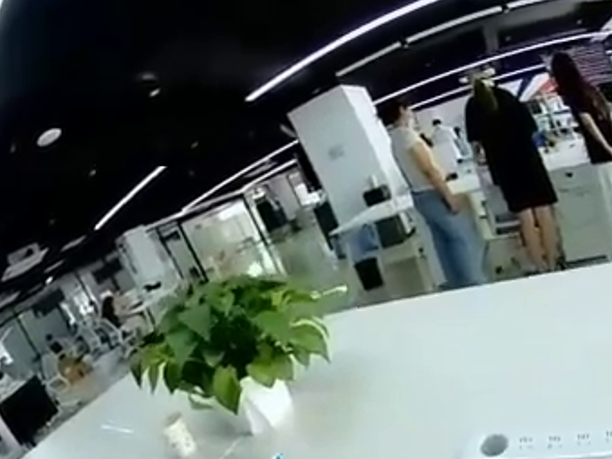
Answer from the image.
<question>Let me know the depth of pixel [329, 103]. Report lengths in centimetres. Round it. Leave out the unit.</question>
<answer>558</answer>
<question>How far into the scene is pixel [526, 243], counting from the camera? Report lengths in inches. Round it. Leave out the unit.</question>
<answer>99</answer>
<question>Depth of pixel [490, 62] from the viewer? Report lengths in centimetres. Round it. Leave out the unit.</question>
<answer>536</answer>
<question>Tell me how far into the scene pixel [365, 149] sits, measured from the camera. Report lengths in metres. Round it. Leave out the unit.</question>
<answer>5.46</answer>
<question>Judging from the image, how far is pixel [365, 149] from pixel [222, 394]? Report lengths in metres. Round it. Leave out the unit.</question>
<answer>5.22</answer>
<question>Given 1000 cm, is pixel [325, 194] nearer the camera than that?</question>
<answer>Yes</answer>
